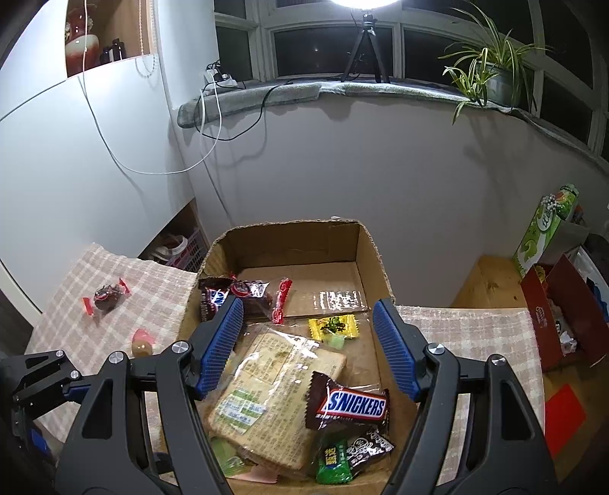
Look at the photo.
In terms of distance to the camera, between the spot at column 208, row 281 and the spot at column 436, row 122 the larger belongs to the spot at column 436, row 122.
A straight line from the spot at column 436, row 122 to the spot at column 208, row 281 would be 51.9 cm long.
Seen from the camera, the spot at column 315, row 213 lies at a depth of 64.9 cm.
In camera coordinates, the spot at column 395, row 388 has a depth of 14.2 cm.
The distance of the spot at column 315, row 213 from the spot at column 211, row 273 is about 45.3 cm.
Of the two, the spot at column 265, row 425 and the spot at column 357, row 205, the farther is the spot at column 357, row 205.
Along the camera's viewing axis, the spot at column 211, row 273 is 22.8 cm out.
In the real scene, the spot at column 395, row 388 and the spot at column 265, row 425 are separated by 9.9 cm, point to point.
